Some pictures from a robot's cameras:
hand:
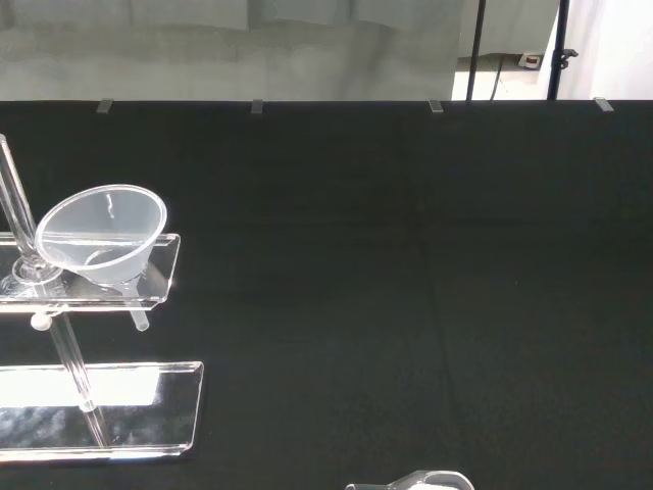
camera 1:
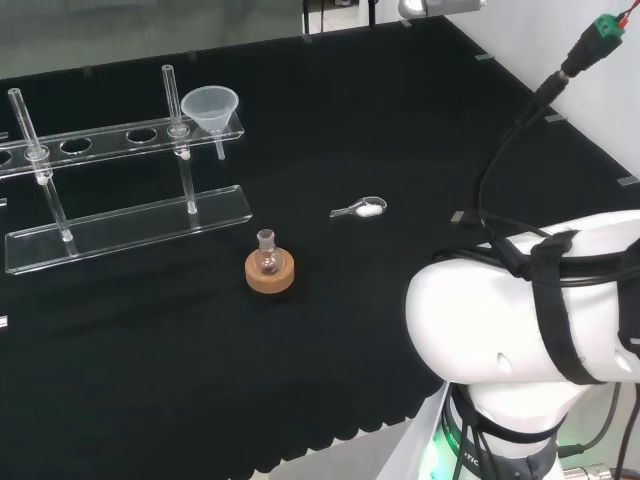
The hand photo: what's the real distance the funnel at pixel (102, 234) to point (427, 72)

approximately 77.1 centimeters

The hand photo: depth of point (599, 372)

approximately 62.5 centimeters

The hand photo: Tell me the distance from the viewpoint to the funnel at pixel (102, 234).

approximately 47.7 centimeters

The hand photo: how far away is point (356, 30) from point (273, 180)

approximately 35.2 centimeters

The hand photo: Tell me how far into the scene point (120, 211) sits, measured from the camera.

approximately 47.4 centimeters

